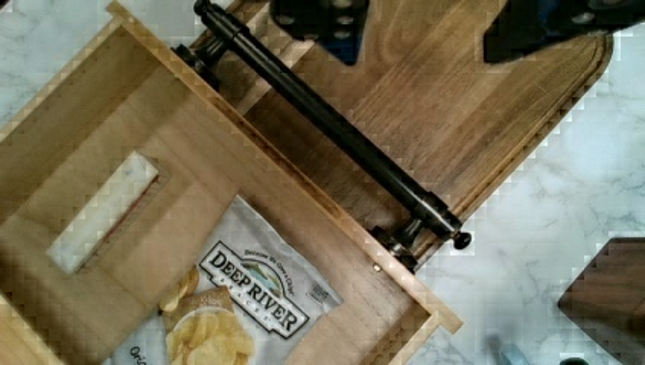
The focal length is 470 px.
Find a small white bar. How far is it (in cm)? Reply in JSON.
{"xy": [102, 212], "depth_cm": 40.1}
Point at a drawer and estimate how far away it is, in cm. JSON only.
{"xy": [190, 175], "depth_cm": 43.7}
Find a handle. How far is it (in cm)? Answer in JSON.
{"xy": [335, 130], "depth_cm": 38.0}
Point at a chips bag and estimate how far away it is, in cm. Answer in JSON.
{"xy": [242, 297], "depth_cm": 38.6}
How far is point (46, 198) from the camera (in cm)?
43.8
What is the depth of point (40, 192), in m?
0.439
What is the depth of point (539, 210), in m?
0.446
